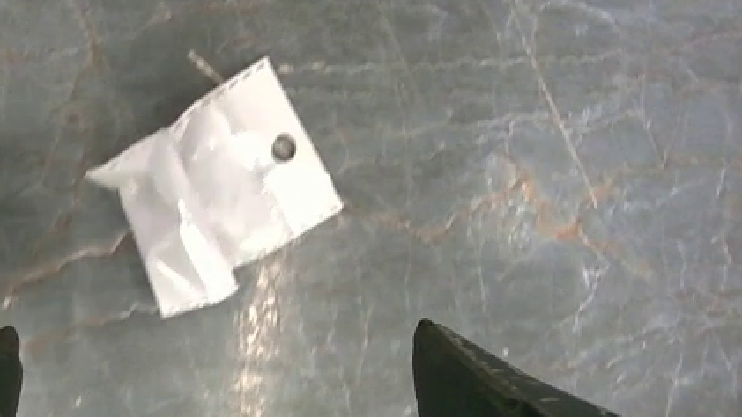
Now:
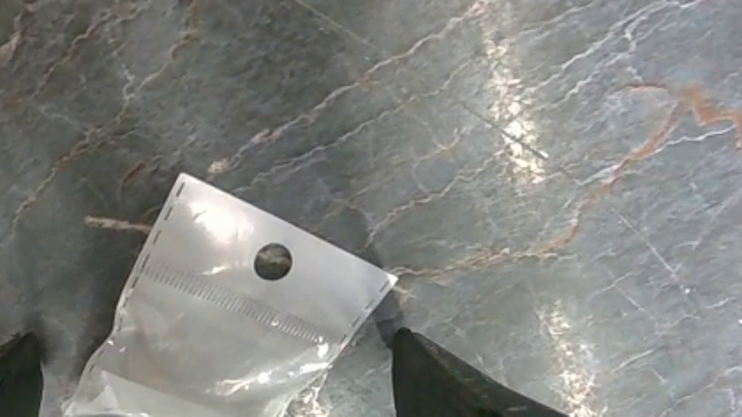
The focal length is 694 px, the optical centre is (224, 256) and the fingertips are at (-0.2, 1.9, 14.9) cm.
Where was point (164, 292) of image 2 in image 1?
[218, 122]
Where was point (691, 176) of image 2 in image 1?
[511, 231]
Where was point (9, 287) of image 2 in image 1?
[106, 68]
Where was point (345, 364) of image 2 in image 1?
[289, 254]
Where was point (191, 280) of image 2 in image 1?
[235, 126]
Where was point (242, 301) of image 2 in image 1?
[254, 163]
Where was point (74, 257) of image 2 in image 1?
[163, 73]
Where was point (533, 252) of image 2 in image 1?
[420, 234]
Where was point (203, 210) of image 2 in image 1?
[263, 88]
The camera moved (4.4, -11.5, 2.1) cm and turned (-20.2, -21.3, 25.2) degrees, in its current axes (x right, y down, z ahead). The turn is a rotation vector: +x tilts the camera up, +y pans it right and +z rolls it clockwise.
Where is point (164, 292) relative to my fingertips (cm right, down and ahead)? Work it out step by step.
Match in image 1: (218, 122)
Lens distortion: small
With the camera's turn undone = (218, 122) rotated by (20.2, 21.3, -25.2) degrees = (367, -217)
Shift in y = -217 − 292 = -509 px
Pixels from centre = -217 − 256 = -473 px
Depth = (focal length × move down − pixels from centre × move ahead) / shift = (694 × (-11.5) − (-473) × 2.1) / (-509) = (-7981 − (-993.3)) / (-509) = -6987.7 / (-509) = 13.7 cm
Right of the camera = (x − centre x) × depth / focal length = (164 − 224) × 13.7 / 694 = -1.2 cm
Down from the camera = (y − centre y) × depth / focal length = (292 − 256) × 13.7 / 694 = 0.7 cm
From the fingertips = (right, down, depth) − fingertips = (-1.2, 0.7, 13.7) − (-0.2, 1.9, 14.9) = (-1.0, -1.2, -1.2) cm
Between the fingers? maybe
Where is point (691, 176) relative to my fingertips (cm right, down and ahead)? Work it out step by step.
Match in image 1: (511, 231)
Lens distortion: small
With the camera's turn undone = (511, 231) rotated by (20.2, 21.3, -25.2) degrees = (826, -324)
Shift in y = -324 − 176 = -500 px
Pixels from centre = -324 − 256 = -580 px
Depth = (focal length × move down − pixels from centre × move ahead) / shift = (694 × (-11.5) − (-580) × 2.1) / (-500) = (-7981 − (-1218)) / (-500) = -6763 / (-500) = 13.5 cm
Right of the camera = (x − centre x) × depth / focal length = (691 − 224) × 13.5 / 694 = 9.1 cm
Down from the camera = (y − centre y) × depth / focal length = (176 − 256) × 13.5 / 694 = -1.6 cm
From the fingertips = (right, down, depth) − fingertips = (9.1, -1.6, 13.5) − (-0.2, 1.9, 14.9) = (9.3, -3.5, -1.4) cm
Between the fingers? no
